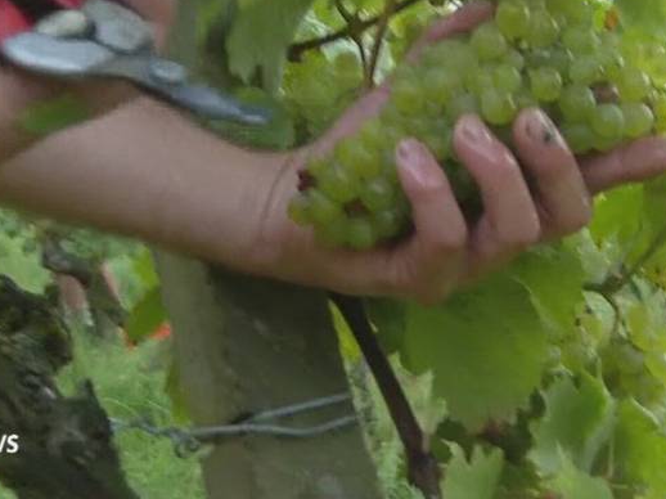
How far from the camera would you say the grape bunch at column 498, row 89 is?
77.2 cm
